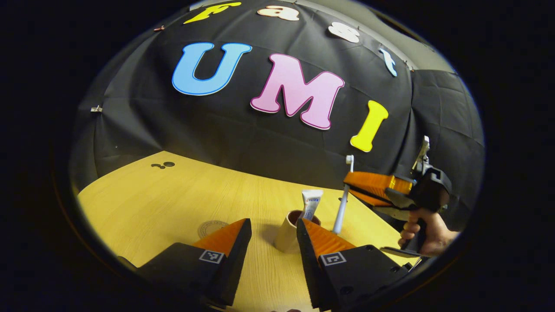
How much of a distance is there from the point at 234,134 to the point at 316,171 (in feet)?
1.43

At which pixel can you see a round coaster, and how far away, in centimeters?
(211, 225), 27.7 centimeters

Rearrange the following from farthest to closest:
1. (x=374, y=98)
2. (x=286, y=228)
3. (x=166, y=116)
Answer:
(x=374, y=98) > (x=166, y=116) > (x=286, y=228)

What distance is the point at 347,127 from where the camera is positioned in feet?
1.91

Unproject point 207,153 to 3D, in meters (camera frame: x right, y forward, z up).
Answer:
(-0.329, 0.592, 0.034)

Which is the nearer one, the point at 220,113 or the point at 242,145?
the point at 220,113

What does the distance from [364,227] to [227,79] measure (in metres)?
0.85

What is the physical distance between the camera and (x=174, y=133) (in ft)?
1.68

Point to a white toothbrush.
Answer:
(344, 197)

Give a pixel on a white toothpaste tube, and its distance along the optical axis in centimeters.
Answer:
[311, 203], 26.4 centimeters

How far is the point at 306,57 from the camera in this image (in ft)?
1.40

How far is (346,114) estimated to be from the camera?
55.6 cm

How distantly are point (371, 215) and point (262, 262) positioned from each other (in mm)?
605

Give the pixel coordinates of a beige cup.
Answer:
(286, 234)

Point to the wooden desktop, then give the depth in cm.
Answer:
[173, 195], 31.6 cm

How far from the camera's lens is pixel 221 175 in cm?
55.9

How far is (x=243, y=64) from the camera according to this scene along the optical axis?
41.1 centimetres

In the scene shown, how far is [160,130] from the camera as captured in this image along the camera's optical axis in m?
0.48

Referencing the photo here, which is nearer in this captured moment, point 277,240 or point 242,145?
point 277,240

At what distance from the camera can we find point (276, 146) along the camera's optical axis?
59.6 cm

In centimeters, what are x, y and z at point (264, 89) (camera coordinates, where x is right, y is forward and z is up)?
(-5.1, 47.0, 30.8)

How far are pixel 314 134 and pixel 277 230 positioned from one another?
1.480 feet
